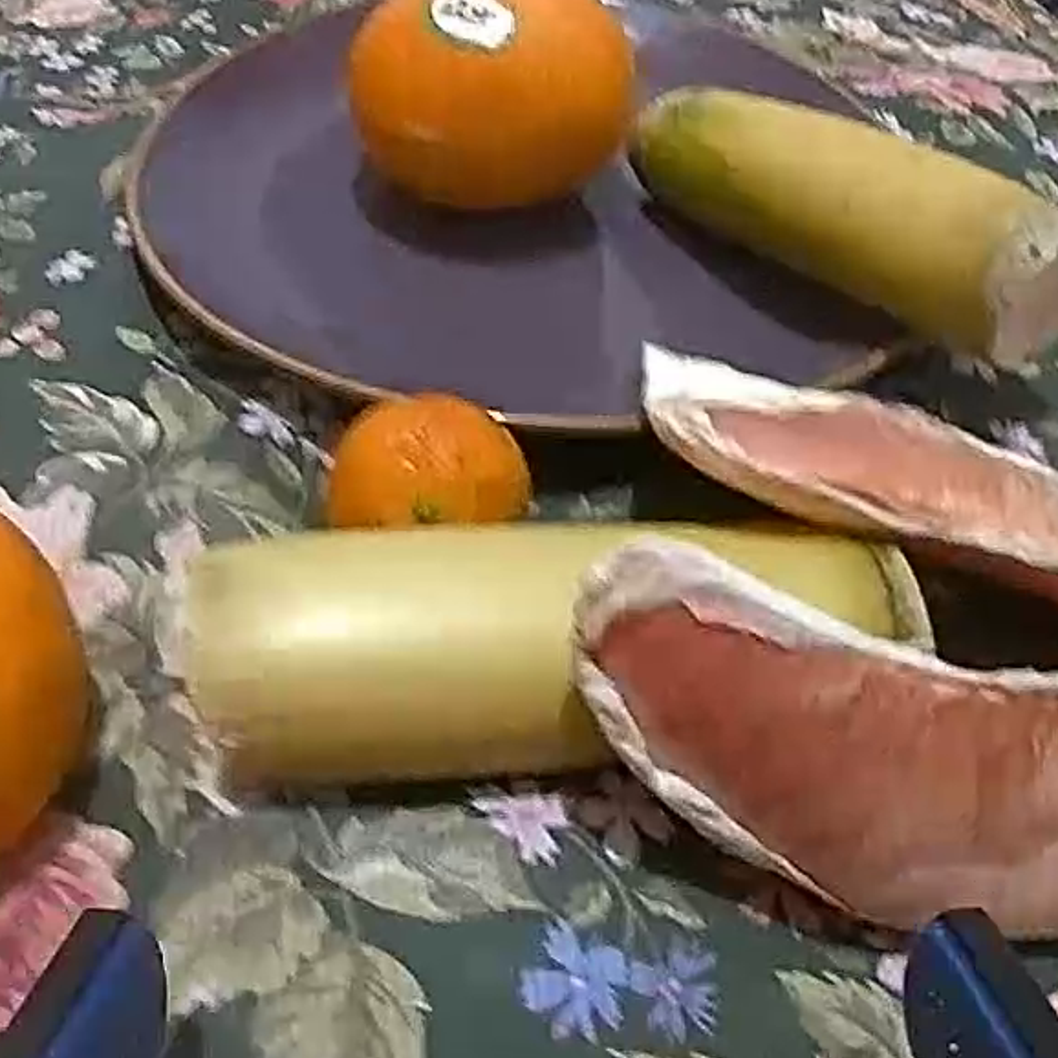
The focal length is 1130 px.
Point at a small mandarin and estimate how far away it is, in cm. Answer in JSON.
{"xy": [429, 465], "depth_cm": 17.4}
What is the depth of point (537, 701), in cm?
15.1
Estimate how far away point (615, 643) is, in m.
0.133
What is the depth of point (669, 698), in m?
0.134
